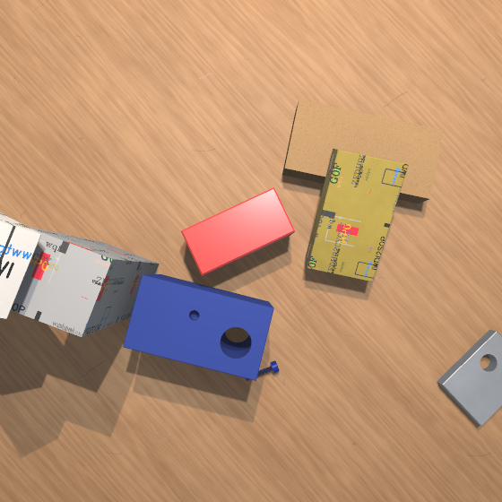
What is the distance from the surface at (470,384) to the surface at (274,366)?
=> 16.5 cm
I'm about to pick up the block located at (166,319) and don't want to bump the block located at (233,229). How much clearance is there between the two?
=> 0.9 cm
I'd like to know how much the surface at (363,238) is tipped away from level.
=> 19 deg
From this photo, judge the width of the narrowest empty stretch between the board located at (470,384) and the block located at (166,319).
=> 15.8 cm
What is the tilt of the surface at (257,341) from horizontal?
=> 0 deg
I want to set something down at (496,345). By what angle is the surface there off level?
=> 0 deg
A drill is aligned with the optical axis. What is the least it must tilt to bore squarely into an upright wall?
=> 87 deg
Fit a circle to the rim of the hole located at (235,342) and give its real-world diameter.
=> 2.2 cm
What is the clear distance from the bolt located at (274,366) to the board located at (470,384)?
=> 13.7 cm
